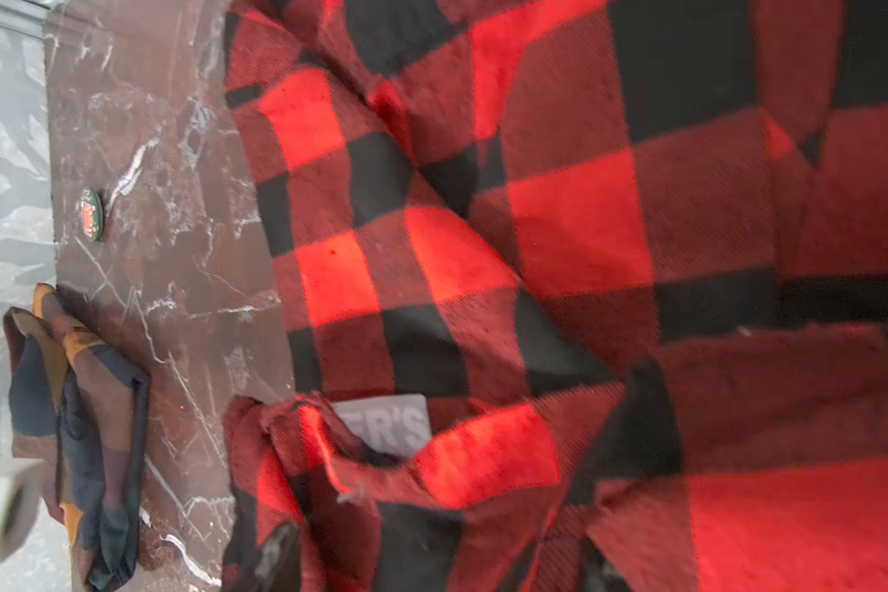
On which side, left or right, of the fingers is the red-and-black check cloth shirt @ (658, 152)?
right
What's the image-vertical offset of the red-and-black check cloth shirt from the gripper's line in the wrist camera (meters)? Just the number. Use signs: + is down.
-0.063
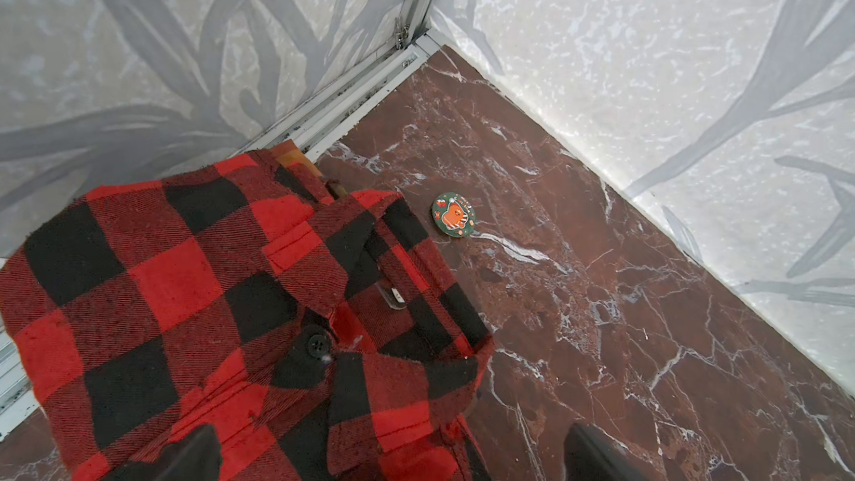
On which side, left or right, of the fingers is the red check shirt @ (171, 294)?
left
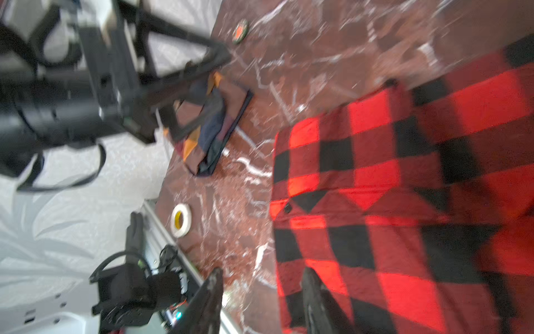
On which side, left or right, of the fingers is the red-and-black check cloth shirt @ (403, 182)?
right
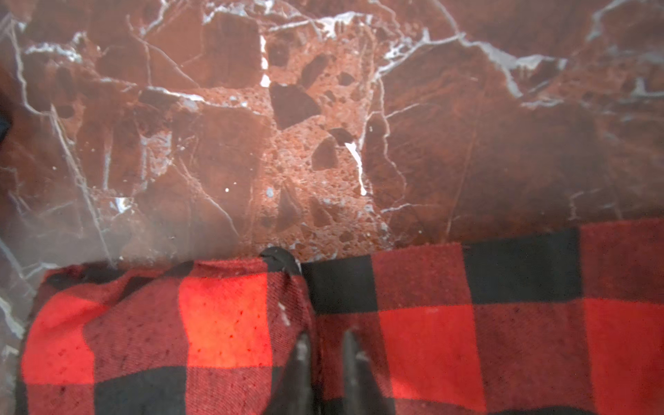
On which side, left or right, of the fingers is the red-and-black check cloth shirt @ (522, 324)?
right
